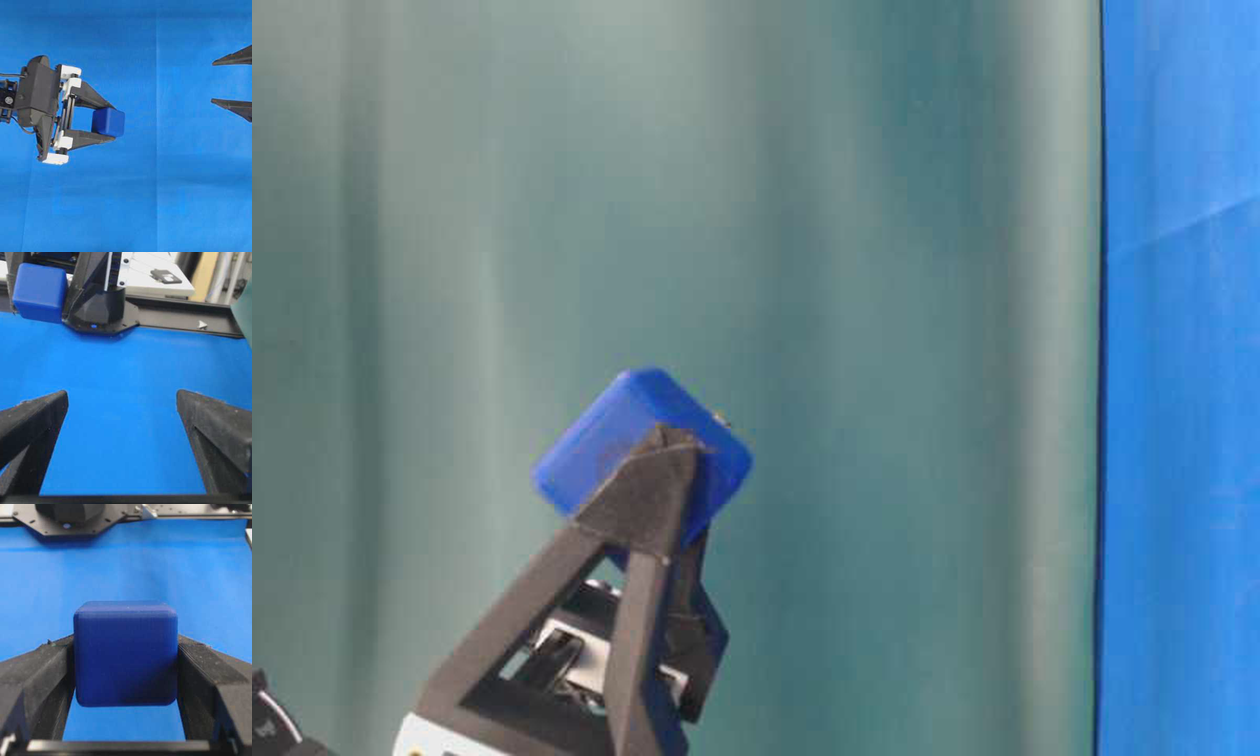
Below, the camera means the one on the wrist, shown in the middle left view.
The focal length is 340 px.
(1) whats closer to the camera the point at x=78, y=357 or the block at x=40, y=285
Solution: Should be the block at x=40, y=285.
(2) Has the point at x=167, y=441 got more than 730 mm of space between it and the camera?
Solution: no
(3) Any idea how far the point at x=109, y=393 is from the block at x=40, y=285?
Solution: Best guess: 328 mm.
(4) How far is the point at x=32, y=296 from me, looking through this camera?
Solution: Depth: 278 mm.
